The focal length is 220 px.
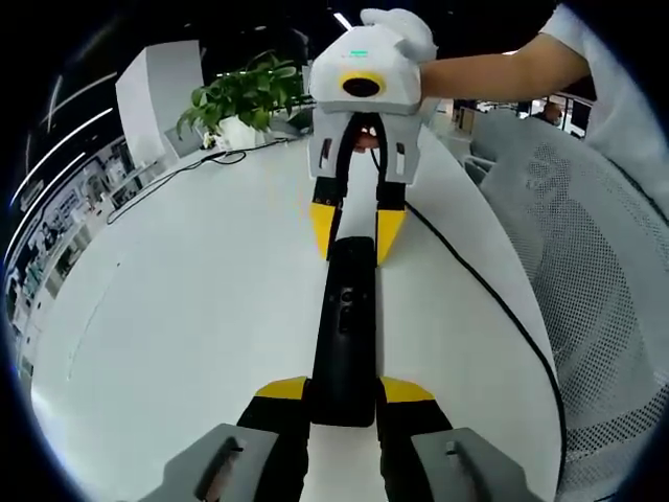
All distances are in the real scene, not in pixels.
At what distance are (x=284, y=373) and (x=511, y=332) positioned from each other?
179 mm

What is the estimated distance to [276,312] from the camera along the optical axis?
0.171 meters

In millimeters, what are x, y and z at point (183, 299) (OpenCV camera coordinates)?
(-168, 36, 183)

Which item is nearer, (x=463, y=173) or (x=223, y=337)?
(x=223, y=337)

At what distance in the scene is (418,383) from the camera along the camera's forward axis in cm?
12.5

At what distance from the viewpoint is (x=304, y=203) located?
0.934ft

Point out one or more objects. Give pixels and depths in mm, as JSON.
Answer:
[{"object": "tabletop", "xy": [187, 314], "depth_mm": 172}, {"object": "remote control", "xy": [343, 333], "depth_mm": 129}]

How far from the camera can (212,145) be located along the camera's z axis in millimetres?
820

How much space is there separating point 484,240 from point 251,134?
68.2 centimetres

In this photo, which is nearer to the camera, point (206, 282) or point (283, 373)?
point (283, 373)

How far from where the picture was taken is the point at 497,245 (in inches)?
8.18

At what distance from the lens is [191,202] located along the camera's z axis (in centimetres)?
34.7

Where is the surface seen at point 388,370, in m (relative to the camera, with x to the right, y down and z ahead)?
(0.029, 0.071, 0.134)

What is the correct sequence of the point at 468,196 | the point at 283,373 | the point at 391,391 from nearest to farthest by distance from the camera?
1. the point at 391,391
2. the point at 283,373
3. the point at 468,196

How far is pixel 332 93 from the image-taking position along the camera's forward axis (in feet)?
0.404

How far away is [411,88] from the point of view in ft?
0.371

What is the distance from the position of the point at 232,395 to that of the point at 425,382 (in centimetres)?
13.5

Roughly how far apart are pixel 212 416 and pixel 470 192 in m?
0.414
